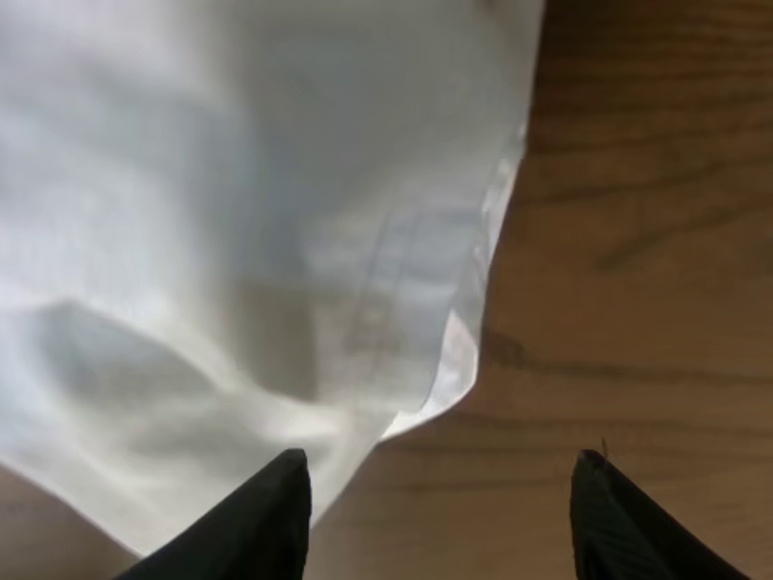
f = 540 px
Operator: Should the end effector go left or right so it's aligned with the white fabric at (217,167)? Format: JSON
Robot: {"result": "left"}
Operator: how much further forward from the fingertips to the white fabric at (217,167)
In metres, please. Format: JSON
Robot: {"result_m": 0.034}
